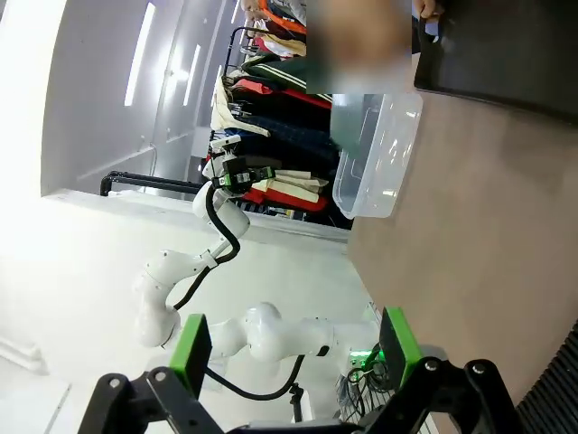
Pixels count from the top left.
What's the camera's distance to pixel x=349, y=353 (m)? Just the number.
0.90
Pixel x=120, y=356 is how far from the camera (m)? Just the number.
2.25
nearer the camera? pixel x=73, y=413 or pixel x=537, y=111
pixel x=537, y=111
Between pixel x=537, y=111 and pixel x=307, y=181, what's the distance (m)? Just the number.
1.71
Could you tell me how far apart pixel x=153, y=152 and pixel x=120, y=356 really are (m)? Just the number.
2.84
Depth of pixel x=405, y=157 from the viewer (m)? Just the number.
0.67
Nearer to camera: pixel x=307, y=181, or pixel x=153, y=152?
pixel x=307, y=181
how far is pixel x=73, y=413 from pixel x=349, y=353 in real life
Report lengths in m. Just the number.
2.81
